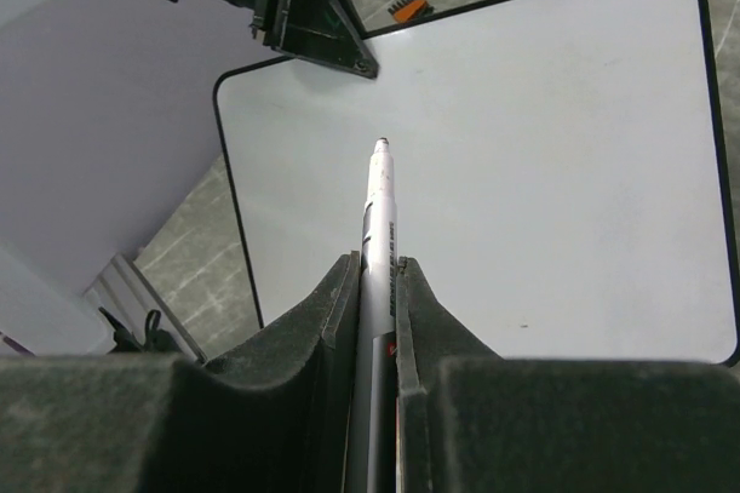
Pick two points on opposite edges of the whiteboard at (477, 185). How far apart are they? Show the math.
Physical span ≈ 40.0 cm
Edges: (239, 216), (723, 154)
Apparent span = √((723 − 239)² + (216 − 154)²) = 488 px
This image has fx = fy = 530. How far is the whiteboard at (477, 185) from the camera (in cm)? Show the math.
Distance from the camera = focal length × physical span ÷ apparent span = 530 × 40.0 ÷ 488 = 43.4 cm
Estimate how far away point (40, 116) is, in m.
0.659
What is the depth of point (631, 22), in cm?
36.6
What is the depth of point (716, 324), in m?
0.372
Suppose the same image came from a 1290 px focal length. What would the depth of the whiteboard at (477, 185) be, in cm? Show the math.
Distance from the camera = focal length × physical span ÷ apparent span = 1290 × 40.0 ÷ 488 = 105.7 cm
